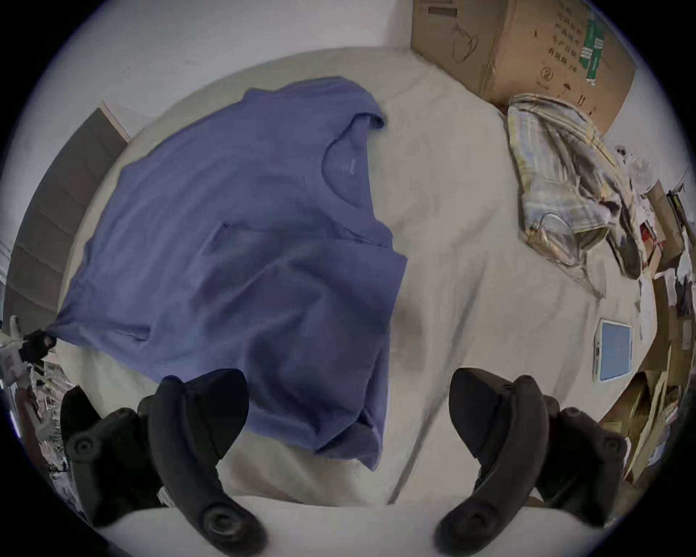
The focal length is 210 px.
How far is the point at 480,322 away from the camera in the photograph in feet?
0.426

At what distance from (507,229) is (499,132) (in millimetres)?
208

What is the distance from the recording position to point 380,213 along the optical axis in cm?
16.6

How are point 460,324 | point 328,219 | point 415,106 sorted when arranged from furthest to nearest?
point 415,106 > point 328,219 > point 460,324

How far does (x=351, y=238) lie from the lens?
0.168m

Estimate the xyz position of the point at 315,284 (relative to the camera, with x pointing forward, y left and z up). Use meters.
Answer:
(0.189, 0.030, -0.005)

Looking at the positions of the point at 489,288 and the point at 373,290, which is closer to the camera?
the point at 489,288

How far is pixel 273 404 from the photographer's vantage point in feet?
0.488

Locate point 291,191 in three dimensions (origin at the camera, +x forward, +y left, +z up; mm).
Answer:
(188, 56, 87)

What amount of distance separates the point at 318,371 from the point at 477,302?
0.134m

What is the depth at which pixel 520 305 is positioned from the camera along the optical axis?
0.130 metres

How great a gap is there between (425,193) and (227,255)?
0.209 metres

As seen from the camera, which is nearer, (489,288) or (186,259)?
(489,288)

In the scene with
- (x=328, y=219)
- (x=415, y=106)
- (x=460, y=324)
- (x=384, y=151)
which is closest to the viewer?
(x=460, y=324)

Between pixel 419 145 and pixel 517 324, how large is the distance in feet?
0.676

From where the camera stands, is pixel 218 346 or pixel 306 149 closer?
pixel 218 346

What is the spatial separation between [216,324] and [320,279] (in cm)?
11.5

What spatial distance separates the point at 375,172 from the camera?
0.596 ft

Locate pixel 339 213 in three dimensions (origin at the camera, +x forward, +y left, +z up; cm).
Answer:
(17.0, 0.7, 5.6)

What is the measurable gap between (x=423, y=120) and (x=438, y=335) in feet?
0.885

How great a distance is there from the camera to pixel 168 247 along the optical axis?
0.216 metres

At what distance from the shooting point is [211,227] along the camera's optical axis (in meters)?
0.214

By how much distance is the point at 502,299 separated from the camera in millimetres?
134
